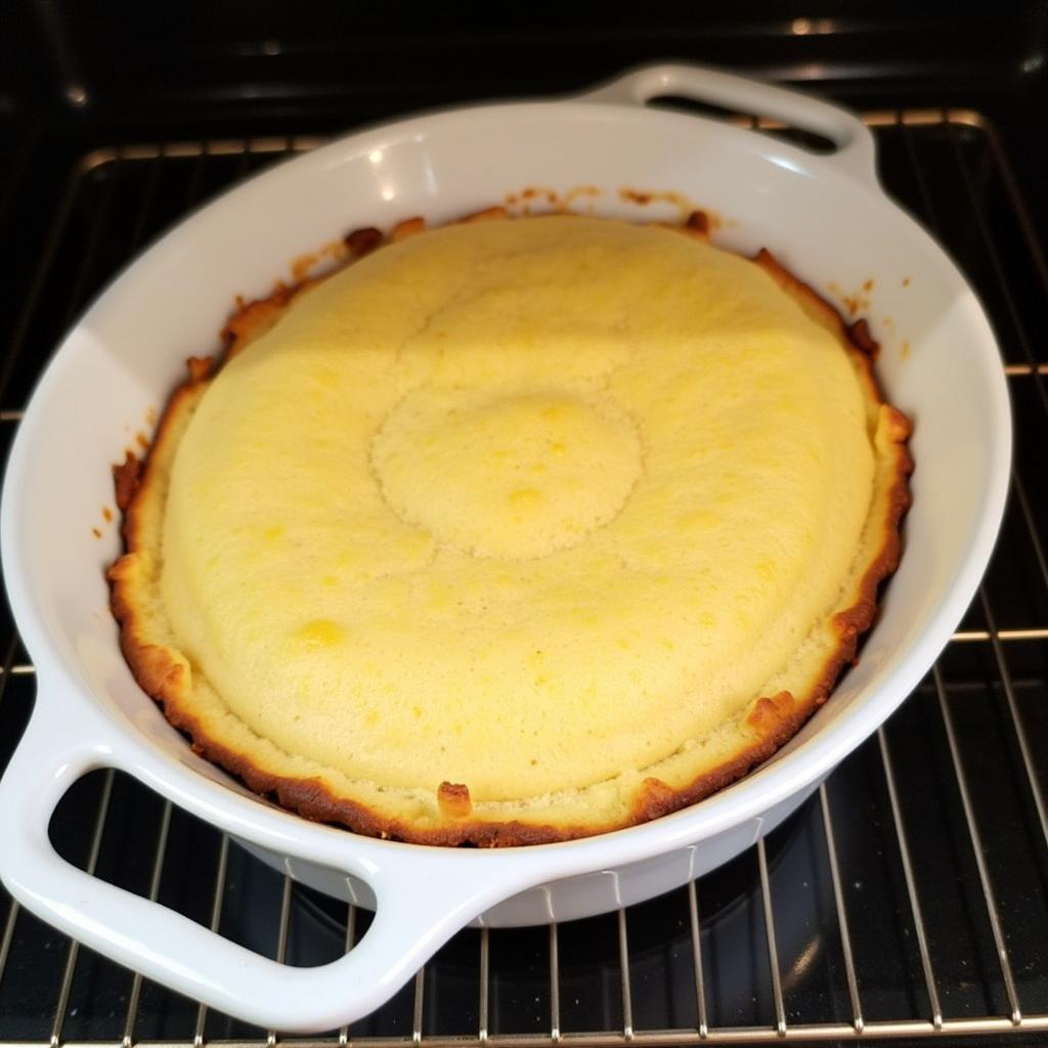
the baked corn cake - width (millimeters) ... 220
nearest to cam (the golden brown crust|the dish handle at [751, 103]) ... golden brown crust
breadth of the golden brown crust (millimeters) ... 206
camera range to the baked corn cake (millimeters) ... 527
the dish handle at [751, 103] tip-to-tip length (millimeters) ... 93
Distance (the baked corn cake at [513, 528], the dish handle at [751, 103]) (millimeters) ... 172
